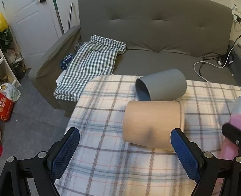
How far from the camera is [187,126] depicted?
23.4cm

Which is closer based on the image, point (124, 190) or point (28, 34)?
point (124, 190)

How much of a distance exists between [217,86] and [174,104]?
0.250m

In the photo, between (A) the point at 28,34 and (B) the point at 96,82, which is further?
(A) the point at 28,34

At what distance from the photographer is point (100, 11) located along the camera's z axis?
2.358ft

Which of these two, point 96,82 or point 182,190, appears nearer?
point 182,190

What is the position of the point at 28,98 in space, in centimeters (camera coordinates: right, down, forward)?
(-99.2, 1.4, 108.0)

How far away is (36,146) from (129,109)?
0.935m

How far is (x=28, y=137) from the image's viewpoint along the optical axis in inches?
31.19

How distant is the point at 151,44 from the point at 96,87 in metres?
0.642

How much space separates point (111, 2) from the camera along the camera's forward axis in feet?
2.162

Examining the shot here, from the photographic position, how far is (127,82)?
332 mm

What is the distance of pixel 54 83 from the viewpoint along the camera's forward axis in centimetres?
68.9

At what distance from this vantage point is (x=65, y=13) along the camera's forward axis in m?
0.823

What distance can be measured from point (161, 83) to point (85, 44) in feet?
2.200

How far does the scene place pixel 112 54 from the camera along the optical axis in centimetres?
69.6

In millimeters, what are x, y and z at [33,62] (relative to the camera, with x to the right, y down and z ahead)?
(-1198, -471, 1372)
